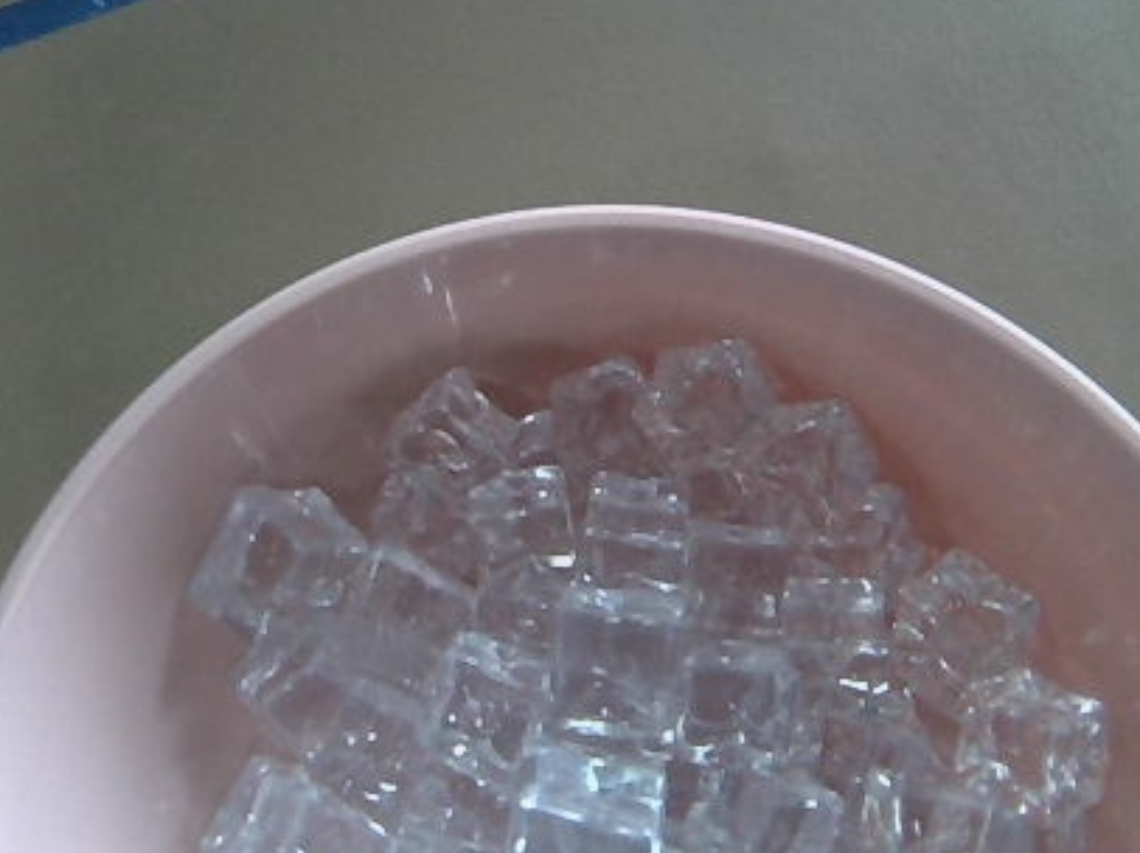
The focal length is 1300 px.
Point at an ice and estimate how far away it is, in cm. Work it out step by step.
Location: (285, 554)
Edges: (245, 631), (315, 490)
Span in the image = √((315 − 245)² + (631 − 490)²) = 157 px
Physical span ≈ 2.9 cm
Distance = focal length × physical span / span in the image = 1300 × 2.9 / 157 = 24.0 cm
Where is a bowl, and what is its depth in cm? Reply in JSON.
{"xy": [96, 744], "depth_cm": 22.6}
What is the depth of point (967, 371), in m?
0.194
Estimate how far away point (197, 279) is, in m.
0.299
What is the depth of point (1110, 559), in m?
0.201
